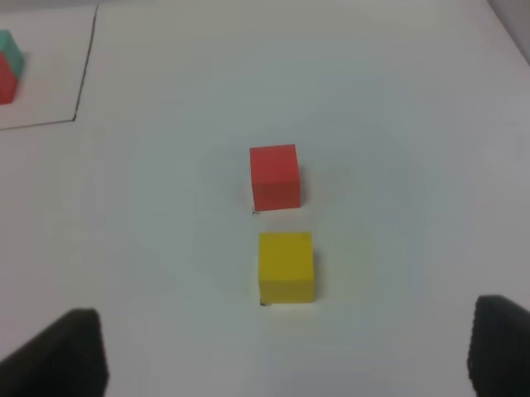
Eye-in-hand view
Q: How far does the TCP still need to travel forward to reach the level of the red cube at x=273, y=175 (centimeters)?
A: 28.4 cm.
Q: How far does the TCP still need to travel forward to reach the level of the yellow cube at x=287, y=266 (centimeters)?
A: 21.2 cm.
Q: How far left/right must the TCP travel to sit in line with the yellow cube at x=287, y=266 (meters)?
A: Right by 0.019 m.
